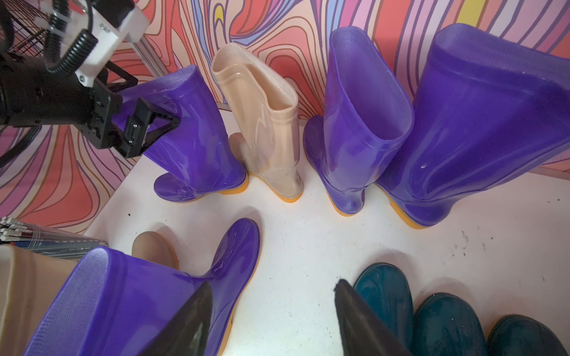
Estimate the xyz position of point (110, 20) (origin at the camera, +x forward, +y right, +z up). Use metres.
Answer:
(0.190, -0.157, 0.140)

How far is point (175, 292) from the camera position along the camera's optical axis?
0.753 feet

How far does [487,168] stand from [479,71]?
0.300 feet

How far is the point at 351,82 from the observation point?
20.7cm

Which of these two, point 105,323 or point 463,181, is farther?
point 463,181

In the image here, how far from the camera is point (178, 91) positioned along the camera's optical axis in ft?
0.866

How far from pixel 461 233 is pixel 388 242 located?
123 millimetres

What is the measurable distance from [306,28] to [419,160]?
30.6 cm

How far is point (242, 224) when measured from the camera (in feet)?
1.328

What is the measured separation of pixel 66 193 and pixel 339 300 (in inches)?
29.17

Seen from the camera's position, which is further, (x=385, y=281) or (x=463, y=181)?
(x=385, y=281)

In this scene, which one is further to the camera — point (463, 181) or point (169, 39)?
point (169, 39)

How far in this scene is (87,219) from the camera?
59.5 cm

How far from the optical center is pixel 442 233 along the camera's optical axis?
36.2cm

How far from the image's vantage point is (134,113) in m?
0.231

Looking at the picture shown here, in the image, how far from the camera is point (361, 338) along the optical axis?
0.068 metres

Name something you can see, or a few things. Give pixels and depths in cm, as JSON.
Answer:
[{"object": "purple boot", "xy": [191, 133], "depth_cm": 31.5}]

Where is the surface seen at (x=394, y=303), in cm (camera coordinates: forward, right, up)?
(28.7, 17.2, -16.9)
